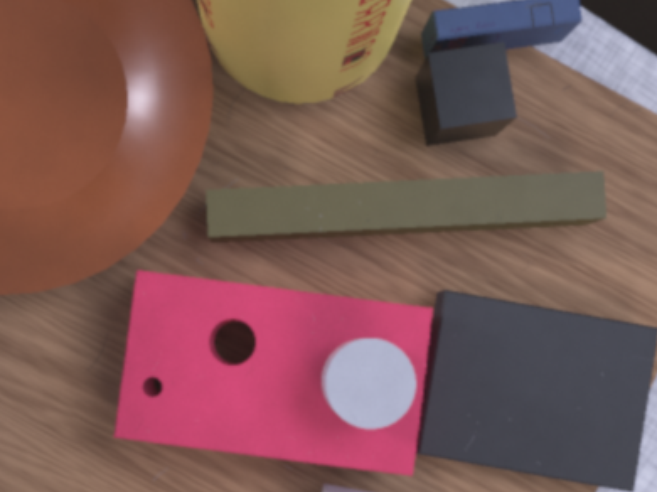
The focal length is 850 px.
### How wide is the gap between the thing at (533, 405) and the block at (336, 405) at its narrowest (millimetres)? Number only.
4

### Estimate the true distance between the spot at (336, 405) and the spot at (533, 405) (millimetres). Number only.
79

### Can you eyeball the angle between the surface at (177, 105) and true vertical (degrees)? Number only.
71

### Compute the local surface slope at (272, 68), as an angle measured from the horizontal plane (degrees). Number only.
90

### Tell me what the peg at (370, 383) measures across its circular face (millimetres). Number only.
28

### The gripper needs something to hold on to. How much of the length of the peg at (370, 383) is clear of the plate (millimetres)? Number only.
18

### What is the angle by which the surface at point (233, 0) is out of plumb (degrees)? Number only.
0

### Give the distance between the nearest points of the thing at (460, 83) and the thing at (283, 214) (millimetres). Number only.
16

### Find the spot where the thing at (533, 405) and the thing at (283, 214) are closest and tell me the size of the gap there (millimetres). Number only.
22

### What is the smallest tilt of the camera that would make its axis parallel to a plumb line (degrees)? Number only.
8

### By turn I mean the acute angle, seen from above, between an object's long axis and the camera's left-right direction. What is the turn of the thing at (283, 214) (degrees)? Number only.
3

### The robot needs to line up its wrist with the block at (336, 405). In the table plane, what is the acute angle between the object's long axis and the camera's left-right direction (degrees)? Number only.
7

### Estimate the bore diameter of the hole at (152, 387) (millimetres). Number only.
7

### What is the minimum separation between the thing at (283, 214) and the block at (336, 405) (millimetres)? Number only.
15

